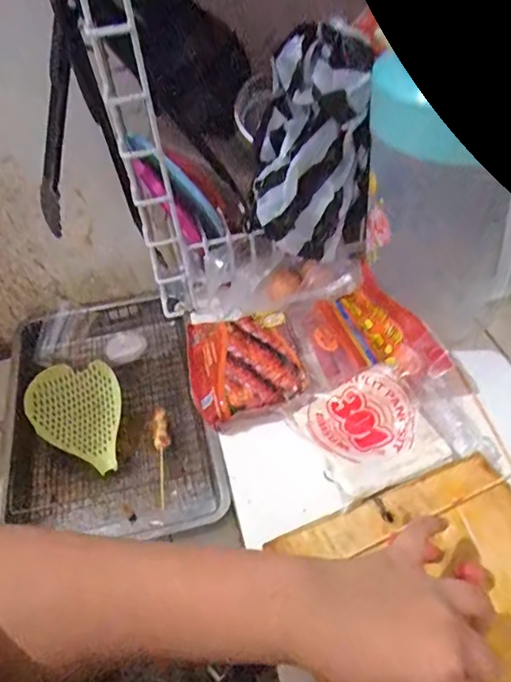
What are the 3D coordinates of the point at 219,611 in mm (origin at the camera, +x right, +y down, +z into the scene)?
(-20, 148, 286)

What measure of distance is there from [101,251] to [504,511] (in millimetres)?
685

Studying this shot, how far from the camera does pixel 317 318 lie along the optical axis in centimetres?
56.9

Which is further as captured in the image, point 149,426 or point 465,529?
point 149,426

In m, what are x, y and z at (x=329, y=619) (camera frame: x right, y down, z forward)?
(0.040, 0.151, 0.286)

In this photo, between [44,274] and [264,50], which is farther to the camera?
[44,274]

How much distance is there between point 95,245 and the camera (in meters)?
0.836

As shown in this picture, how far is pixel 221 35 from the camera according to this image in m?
0.527

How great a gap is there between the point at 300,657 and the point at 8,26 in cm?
76.4

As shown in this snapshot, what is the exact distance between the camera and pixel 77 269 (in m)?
0.862

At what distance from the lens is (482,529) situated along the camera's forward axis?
38.9cm

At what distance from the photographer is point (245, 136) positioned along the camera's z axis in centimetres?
59.3

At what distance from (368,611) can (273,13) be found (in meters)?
0.573

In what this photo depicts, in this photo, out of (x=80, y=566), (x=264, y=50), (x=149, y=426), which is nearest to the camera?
(x=80, y=566)

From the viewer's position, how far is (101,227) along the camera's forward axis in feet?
2.670

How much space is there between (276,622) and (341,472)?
0.496ft

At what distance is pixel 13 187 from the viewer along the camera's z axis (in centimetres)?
74.9

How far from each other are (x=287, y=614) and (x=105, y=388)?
565 mm

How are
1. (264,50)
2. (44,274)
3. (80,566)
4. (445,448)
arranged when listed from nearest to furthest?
(80,566) → (445,448) → (264,50) → (44,274)

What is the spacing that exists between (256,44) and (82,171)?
29.2 cm

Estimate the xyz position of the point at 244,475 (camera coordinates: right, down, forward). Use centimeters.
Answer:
(-1.6, 18.4, 72.0)

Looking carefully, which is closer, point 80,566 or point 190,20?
point 80,566

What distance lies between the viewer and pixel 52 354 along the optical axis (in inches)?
33.20
